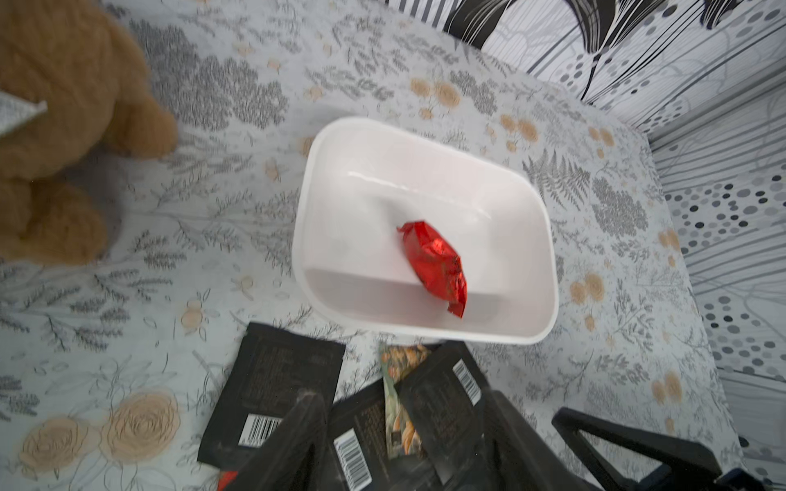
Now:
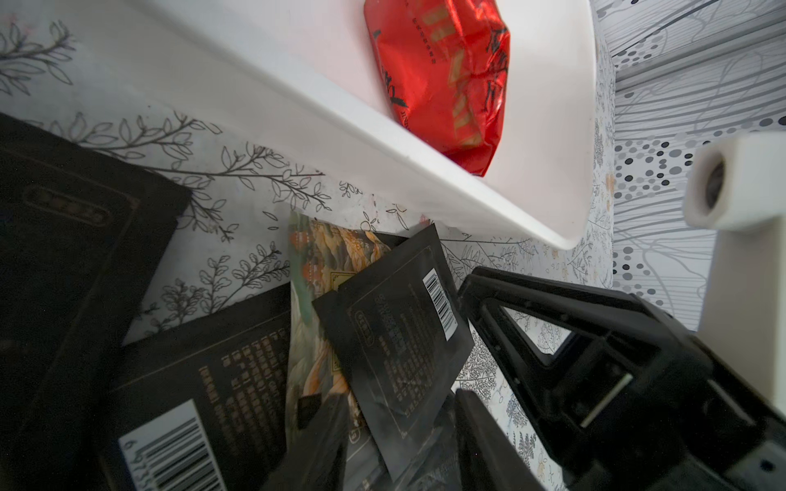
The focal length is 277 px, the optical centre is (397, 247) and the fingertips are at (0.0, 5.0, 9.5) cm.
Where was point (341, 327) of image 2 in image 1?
[407, 398]
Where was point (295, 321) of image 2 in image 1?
[387, 396]
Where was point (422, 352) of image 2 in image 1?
[455, 411]
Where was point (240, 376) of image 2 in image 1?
[367, 420]
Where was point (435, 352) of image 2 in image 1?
[464, 412]
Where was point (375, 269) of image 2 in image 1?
[422, 366]
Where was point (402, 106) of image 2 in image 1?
[425, 282]
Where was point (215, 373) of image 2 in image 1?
[359, 418]
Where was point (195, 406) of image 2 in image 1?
[354, 431]
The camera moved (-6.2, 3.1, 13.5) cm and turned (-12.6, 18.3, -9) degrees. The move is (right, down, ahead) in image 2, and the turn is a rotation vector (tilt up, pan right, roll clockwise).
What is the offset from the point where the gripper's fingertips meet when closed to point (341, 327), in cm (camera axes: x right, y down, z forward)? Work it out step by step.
Same point in image 1: (407, 398)
Lens distortion: small
With the camera's turn undone = (407, 398) rotated by (12.6, -18.3, 9) degrees = (301, 325)
Disparity in x = 301 - 341 = -40 px
Pixels from centre = 301 - 397 = -96 px
Depth = (focal length × move right - pixels from centre × move ahead) / disparity = (277 × (-6.2) - (-96) × 13.5) / (-40) = (-1717.4 - (-1296)) / (-40) = -421.4 / (-40) = 10.5 cm
Right of the camera ≈ -2.1 cm
Down from the camera ≈ 2.8 cm
Offset = (right, down, depth) - fingertips = (-2.1, 2.8, 10.5) - (0.0, 5.0, 9.5) = (-2.1, -2.2, 1.0) cm
Between the fingers? no
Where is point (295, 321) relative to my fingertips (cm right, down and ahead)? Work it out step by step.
Same point in image 1: (387, 396)
Lens distortion: small, but non-square pixels can throw off triangulation
Estimated depth ≈ 9.8 cm
Right of the camera = (x - centre x) × depth / focal length = (295 - 397) × 9.8 / 277 = -3.6 cm
Down from the camera = (y - centre y) × depth / focal length = (321 - 247) × 9.8 / 277 = 2.6 cm
Offset = (right, down, depth) - fingertips = (-3.6, 2.6, 9.8) - (0.0, 5.0, 9.5) = (-3.6, -2.4, 0.3) cm
Between the fingers? no
